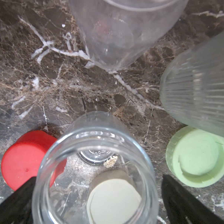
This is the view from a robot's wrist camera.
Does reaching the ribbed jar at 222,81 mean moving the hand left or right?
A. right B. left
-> A
